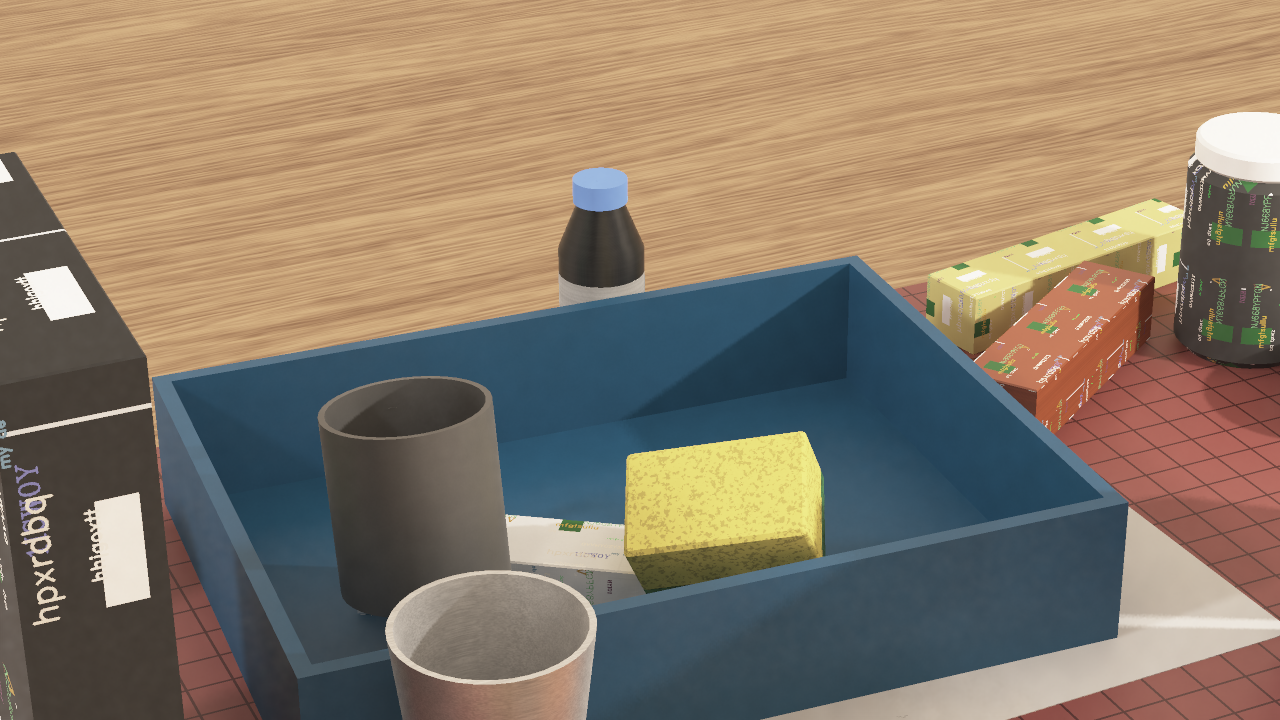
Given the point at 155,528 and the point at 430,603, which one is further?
the point at 430,603

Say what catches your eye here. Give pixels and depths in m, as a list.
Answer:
- box [1072,341]: 1.483 m

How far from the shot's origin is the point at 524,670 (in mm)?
1147

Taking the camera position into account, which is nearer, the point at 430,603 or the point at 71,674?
the point at 71,674

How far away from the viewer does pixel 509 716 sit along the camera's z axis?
106.9 centimetres

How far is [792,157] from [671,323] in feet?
8.154

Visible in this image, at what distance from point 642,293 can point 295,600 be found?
27.2 centimetres

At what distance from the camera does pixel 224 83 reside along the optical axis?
4.225 meters

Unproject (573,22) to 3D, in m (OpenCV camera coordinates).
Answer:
(-0.111, -0.563, 4.463)

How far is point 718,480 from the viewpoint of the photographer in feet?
4.086

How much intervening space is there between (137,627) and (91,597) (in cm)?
2.2

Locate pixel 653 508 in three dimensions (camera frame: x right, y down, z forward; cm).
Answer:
(0.6, 6.9, 124.7)

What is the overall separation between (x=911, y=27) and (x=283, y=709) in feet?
11.090

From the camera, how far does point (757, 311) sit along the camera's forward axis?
1.487 meters

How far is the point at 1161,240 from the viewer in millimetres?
1623

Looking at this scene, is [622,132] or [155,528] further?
[622,132]

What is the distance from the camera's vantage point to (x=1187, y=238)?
153.2 centimetres

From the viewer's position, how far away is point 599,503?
140.3 cm
